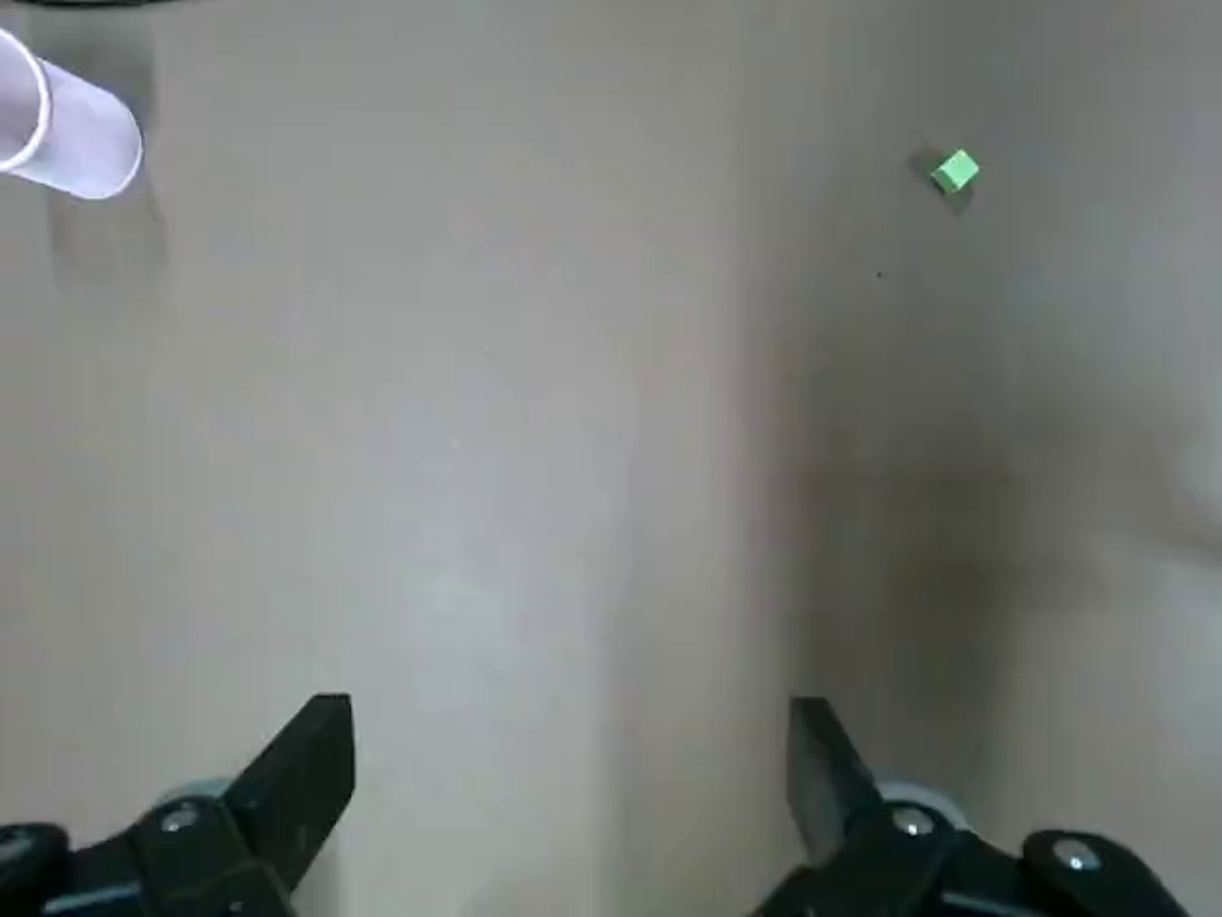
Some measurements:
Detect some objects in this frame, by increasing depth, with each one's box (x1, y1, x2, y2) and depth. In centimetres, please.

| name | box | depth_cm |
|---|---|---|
| white plastic cup | [0, 29, 143, 199] | 51.0 |
| small green cube | [932, 149, 980, 195] | 53.2 |

